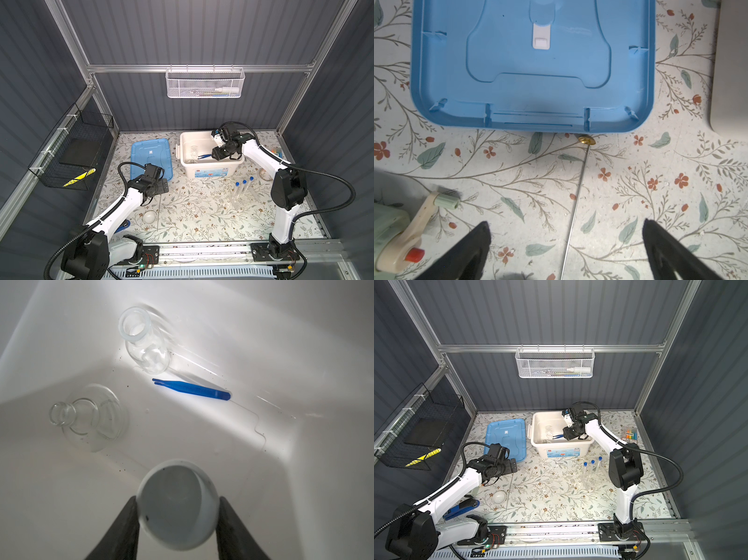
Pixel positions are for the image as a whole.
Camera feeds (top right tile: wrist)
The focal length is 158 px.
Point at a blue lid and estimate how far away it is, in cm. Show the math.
Location: (536, 72)
Edges: (411, 66), (654, 66)
Size in the image = 654 − 411 = 243 px
Physical size ≈ 24.8 cm
Distance = focal length × physical size / size in the image = 158 × 24.8 / 243 = 16.1 cm
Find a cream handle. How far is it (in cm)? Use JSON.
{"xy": [393, 253], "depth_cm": 12.5}
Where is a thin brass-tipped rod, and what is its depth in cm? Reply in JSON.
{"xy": [580, 185], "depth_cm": 17.5}
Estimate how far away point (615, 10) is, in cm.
18.1
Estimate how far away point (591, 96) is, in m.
0.17
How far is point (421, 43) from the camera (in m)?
0.16
